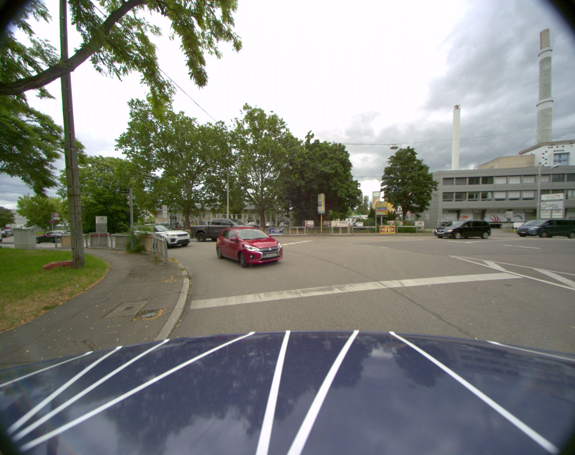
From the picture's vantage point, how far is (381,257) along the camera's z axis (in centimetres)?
931

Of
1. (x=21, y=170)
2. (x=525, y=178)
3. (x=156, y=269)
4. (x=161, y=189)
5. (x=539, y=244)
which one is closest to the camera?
(x=156, y=269)

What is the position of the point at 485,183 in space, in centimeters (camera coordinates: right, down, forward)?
(4359, -1014, 4477)

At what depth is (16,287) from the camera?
5.11 m

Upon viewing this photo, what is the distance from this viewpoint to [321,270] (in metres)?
7.21

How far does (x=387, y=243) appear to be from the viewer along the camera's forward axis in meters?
15.0

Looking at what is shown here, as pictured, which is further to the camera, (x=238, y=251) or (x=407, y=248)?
(x=407, y=248)

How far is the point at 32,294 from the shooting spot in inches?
183

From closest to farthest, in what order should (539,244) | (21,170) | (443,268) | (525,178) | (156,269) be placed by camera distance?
(443,268)
(156,269)
(21,170)
(539,244)
(525,178)

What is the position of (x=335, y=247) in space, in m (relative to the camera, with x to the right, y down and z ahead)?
(2.99, 1.15, 12.95)

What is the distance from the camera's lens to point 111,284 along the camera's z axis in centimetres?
584

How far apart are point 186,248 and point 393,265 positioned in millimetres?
12789

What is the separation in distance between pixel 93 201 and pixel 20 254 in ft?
79.0

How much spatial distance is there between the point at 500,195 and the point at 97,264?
63.0m

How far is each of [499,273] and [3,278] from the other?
14.8 metres

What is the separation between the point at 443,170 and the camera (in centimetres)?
4350

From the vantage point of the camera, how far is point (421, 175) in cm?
2562

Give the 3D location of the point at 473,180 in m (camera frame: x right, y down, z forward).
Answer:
(42.98, -11.31, 47.05)

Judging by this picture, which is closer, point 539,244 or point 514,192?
point 539,244

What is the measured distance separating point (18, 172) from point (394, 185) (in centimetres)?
3334

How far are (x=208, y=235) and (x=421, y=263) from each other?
1460 centimetres

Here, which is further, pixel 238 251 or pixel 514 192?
pixel 514 192

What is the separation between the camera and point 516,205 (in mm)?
41826
